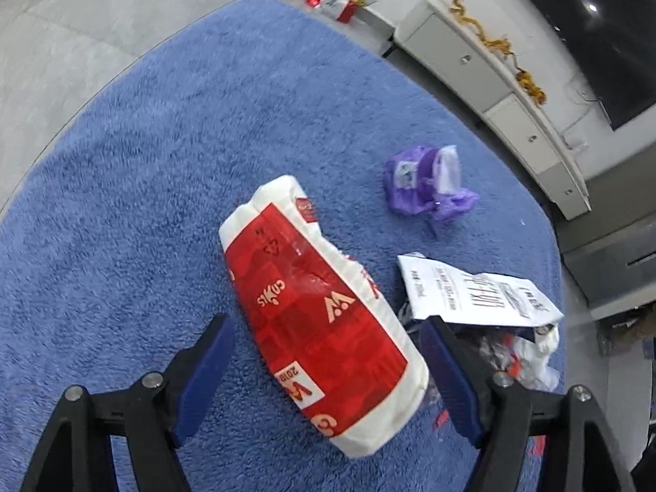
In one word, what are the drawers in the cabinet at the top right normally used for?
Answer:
Storage
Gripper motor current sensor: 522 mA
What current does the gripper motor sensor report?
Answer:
522 mA
How far should the jaws open to grab the red-and-white packet near (322, 320) in cm? Use a full sentence.
Answer:
The physical width of the red-and-white packet near (322, 320) comes out to 6.2 cm.
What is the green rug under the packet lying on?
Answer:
The rug is blue, not green, and it is lying on a grey tiled floor.
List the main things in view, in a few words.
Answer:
Red-and-white packet, purple plastic wrapper, white label, blue rug, drawers, gripper fingers
